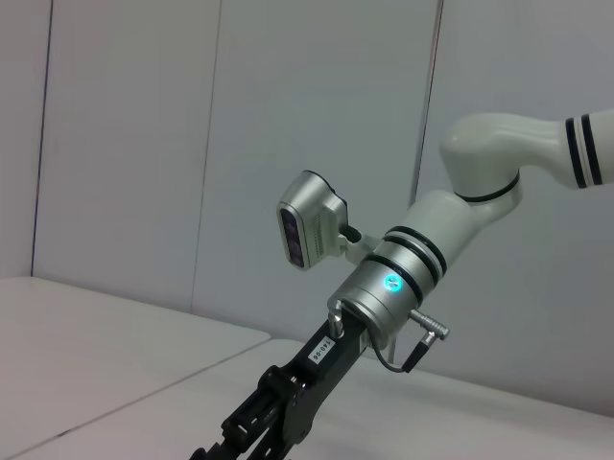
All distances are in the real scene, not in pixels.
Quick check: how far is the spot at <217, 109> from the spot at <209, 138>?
Around 5 cm, point to point.
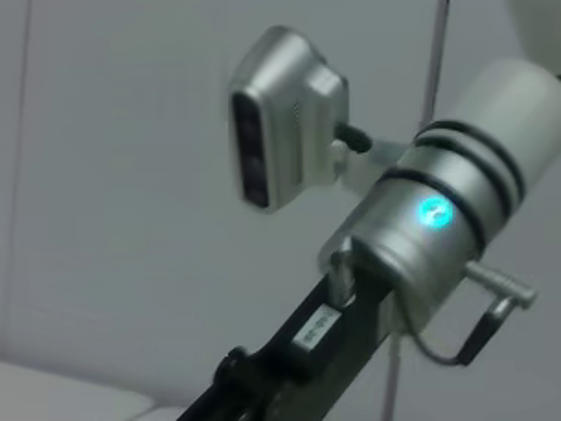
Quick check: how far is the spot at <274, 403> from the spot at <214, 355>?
Around 47 cm, point to point.
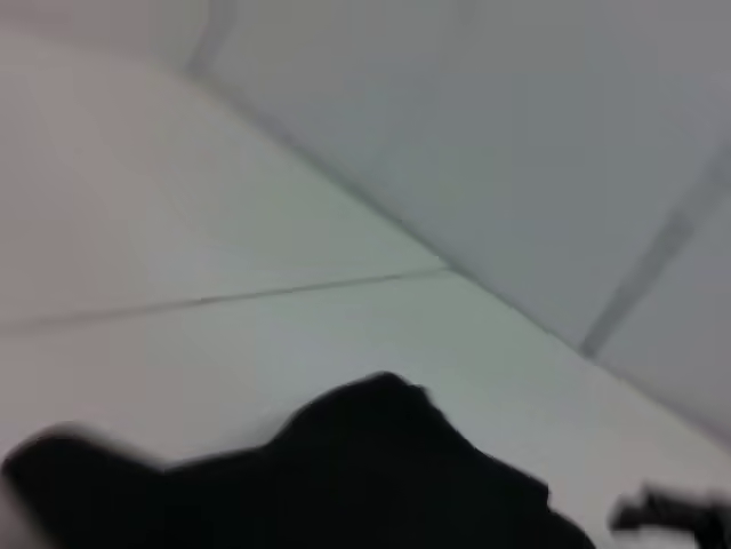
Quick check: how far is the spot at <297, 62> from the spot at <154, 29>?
Around 21 cm, point to point.
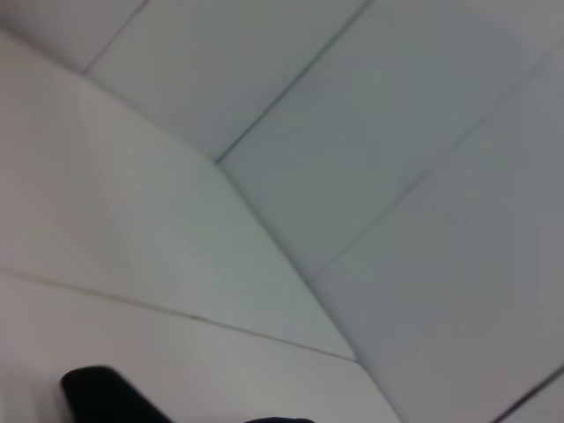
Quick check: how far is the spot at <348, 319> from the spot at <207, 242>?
Around 34 cm, point to point.
